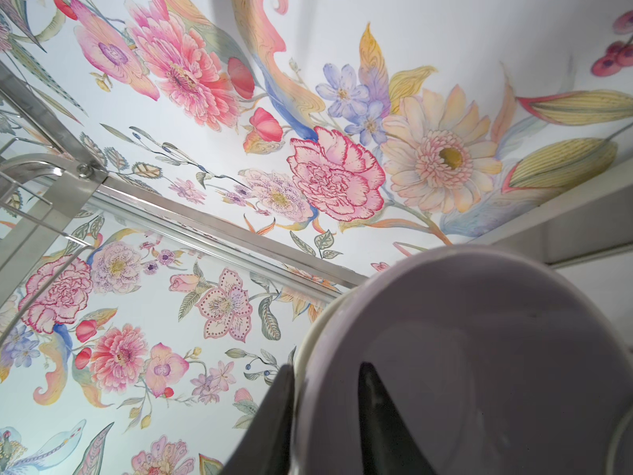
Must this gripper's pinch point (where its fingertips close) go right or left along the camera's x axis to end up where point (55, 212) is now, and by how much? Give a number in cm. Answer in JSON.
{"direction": "left", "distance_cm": 19.4}

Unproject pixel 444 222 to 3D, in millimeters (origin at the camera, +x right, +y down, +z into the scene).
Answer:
(149, -18, 305)

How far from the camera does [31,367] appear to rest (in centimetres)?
60.5

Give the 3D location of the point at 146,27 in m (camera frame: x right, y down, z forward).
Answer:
(-0.154, -0.180, 0.237)

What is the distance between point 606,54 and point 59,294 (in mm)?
956

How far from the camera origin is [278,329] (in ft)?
2.331

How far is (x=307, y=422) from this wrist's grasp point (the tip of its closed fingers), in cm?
2.5

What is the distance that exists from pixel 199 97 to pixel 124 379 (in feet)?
2.084

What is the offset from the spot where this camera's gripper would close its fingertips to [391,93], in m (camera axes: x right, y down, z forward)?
(0.059, -0.154, 0.108)

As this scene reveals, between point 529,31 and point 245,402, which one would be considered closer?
point 529,31

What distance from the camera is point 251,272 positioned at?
0.743 metres

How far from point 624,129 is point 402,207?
0.601 feet

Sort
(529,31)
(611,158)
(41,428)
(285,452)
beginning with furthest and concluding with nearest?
(41,428) > (611,158) > (529,31) > (285,452)

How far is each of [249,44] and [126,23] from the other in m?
0.128

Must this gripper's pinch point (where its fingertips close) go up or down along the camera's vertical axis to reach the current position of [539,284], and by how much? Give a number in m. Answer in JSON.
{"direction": "up", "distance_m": 0.031}

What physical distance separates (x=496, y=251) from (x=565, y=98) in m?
0.148

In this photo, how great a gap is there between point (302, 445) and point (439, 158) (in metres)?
0.234

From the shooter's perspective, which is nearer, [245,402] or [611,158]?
[611,158]

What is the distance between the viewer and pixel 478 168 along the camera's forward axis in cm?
22.8

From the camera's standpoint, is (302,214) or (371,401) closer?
(371,401)

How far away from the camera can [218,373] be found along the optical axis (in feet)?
2.163

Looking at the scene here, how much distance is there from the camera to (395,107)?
0.214 metres

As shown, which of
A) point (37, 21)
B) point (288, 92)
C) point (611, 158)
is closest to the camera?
point (611, 158)

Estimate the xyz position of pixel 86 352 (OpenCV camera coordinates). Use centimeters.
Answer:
(-52.3, 24.3, 63.0)

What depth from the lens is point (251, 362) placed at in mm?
677

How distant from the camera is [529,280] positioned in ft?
0.302

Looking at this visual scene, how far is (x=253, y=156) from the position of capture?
349 millimetres
